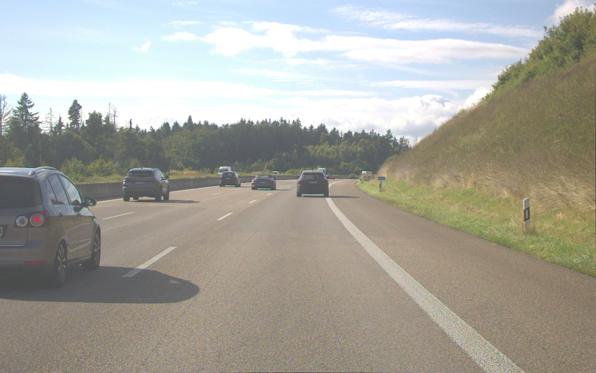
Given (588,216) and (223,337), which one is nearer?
(223,337)

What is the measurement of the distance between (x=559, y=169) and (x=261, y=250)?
2005cm

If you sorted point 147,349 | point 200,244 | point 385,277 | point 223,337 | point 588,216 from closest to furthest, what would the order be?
point 147,349 → point 223,337 → point 385,277 → point 200,244 → point 588,216

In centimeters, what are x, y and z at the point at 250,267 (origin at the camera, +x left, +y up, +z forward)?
(73, -133, 1695)

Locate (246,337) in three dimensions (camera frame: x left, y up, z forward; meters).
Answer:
(0.46, -1.42, 9.85)

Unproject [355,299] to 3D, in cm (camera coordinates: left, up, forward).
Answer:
(-72, -141, 1295)

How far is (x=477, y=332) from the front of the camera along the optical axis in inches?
402

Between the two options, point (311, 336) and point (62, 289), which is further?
point (62, 289)

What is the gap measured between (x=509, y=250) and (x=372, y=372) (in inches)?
512

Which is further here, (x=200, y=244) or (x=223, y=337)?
(x=200, y=244)

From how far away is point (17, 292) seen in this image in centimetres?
1178

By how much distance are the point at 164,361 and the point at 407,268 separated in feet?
29.0

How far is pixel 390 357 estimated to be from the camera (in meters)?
8.86

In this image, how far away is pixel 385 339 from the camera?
32.0ft

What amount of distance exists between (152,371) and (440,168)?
65.1m

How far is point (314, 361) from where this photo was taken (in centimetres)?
860

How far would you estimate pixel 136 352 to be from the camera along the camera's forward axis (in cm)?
895

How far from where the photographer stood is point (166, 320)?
36.0 feet

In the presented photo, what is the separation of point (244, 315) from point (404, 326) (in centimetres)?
181

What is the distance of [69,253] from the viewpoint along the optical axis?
534 inches

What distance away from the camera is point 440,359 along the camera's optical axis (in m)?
8.71

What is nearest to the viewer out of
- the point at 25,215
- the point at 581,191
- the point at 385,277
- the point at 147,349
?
the point at 147,349

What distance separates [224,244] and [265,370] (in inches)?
552
